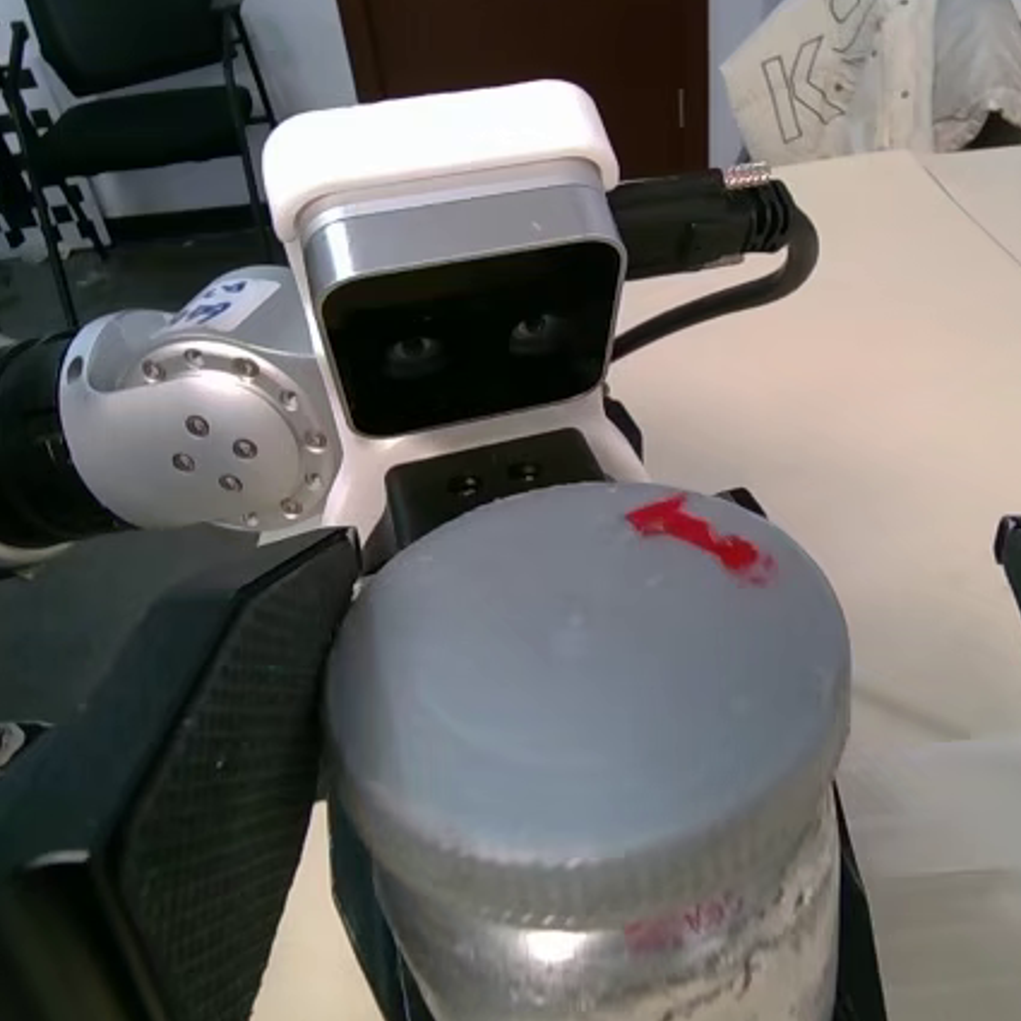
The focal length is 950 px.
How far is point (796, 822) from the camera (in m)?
0.078
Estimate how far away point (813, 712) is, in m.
0.079
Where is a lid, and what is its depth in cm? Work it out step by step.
Position in the image: (587, 681)
Edge pixels: (327, 702), (846, 702)
Size in the image = 846 - 327 = 519 px
Physical size ≈ 4.6 cm
Distance = focal length * physical size / size in the image = 950 * 4.6 / 519 = 8.4 cm
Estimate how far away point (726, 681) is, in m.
0.080
